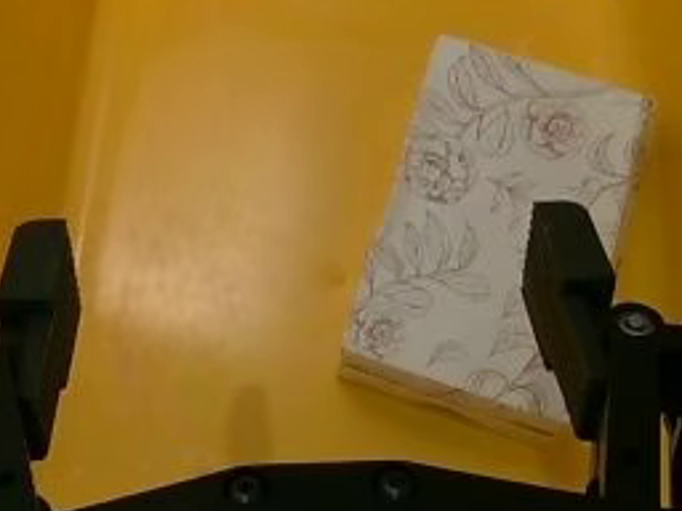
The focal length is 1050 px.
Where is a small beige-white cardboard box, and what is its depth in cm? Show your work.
Pixel: (512, 134)
Edges: (447, 405), (548, 68)
Apparent span = sqrt((548 - 447)**2 + (405 - 68)**2) = 352 px
True span ~ 10.1 cm
Distance = focal length * true span / apparent span = 1050 * 10.1 / 352 = 30.1 cm
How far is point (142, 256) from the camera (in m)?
0.315
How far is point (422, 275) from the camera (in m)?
0.284
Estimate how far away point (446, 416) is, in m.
0.292
